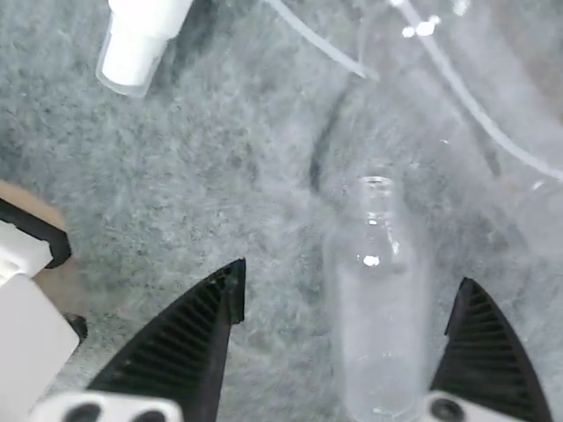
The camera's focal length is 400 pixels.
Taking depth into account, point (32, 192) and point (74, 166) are 28 mm apart.
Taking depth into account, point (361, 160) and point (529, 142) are 65 mm apart.
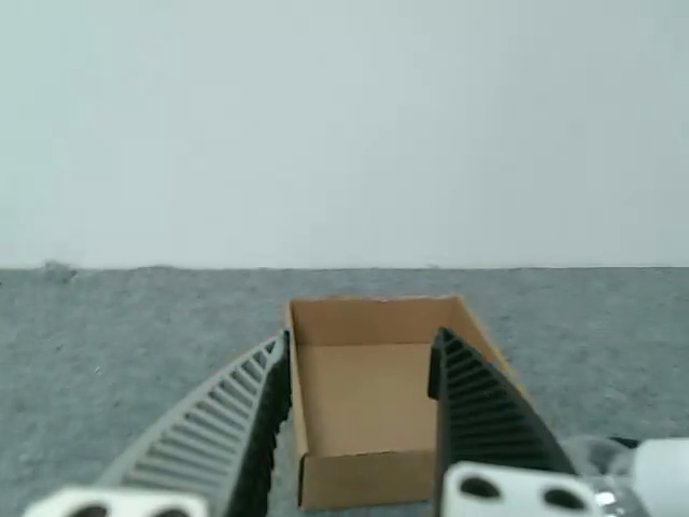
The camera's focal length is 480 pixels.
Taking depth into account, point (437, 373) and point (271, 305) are 392 mm apart.
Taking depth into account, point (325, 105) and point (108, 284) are 284 mm apart.
